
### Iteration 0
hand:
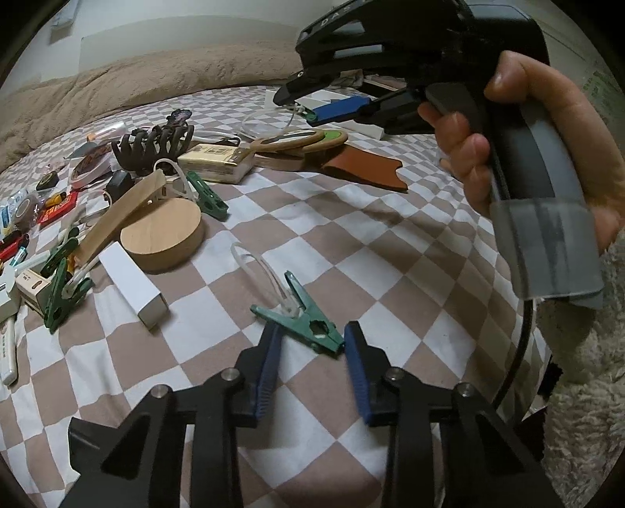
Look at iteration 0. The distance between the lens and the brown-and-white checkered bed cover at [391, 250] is 189 mm.

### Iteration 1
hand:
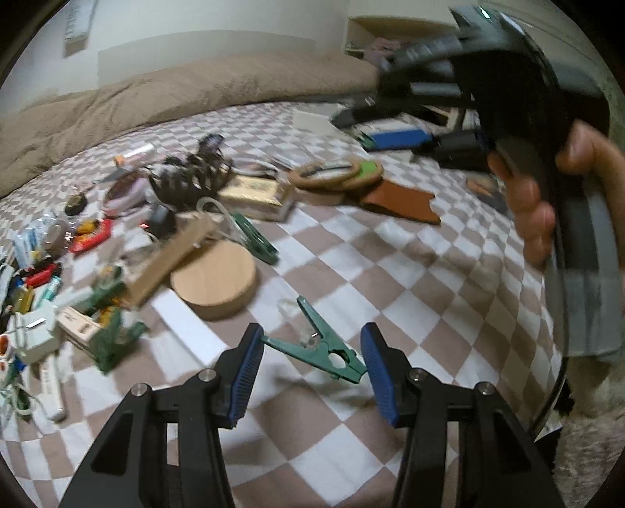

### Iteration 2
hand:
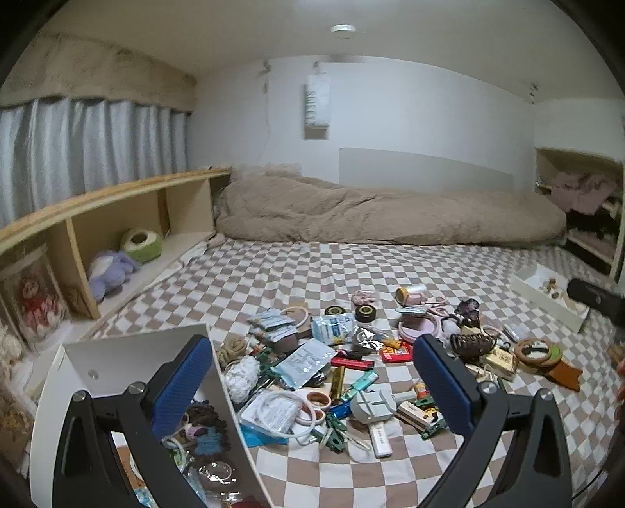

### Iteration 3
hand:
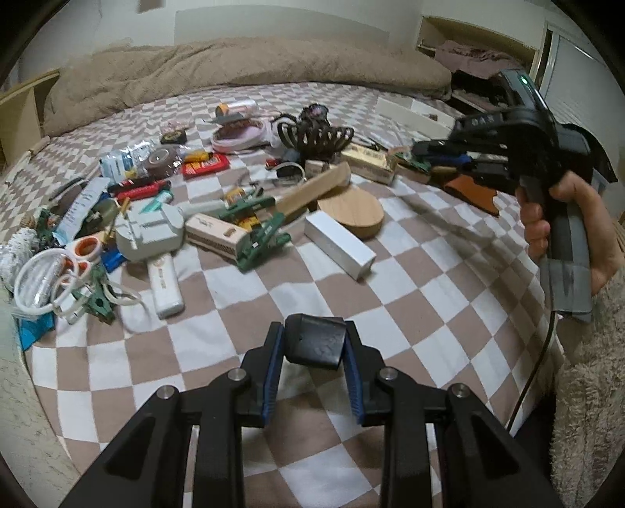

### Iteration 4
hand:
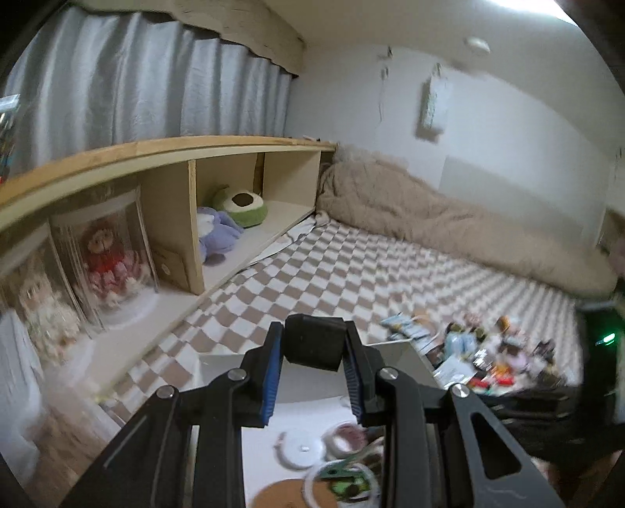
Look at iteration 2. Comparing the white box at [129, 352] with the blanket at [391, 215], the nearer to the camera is the white box.
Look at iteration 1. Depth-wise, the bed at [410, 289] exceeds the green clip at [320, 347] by 88 mm.
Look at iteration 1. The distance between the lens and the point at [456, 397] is 63 mm.
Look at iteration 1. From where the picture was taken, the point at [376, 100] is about 116 mm away.
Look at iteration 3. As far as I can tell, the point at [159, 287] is 155 mm from the camera.
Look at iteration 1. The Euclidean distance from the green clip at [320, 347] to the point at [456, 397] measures 65 mm.
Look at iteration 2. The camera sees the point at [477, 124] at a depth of 961 mm.
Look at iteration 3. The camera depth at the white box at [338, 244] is 187 mm.
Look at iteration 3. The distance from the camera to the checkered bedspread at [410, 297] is 182 mm.
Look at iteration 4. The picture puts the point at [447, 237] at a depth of 884 mm.
